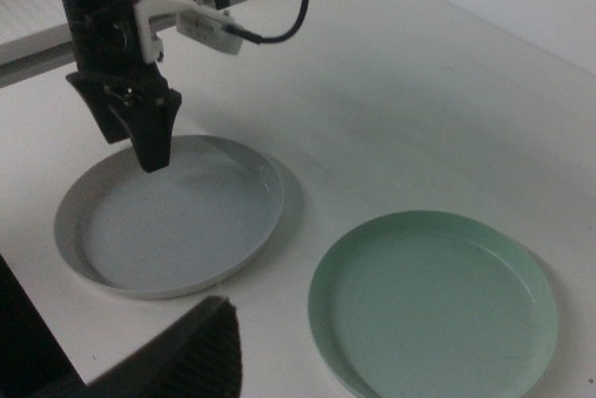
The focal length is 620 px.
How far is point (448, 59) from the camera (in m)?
0.735
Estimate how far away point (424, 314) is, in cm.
46.4
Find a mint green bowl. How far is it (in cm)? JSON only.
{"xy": [435, 318], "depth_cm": 46.1}
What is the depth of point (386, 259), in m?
0.502
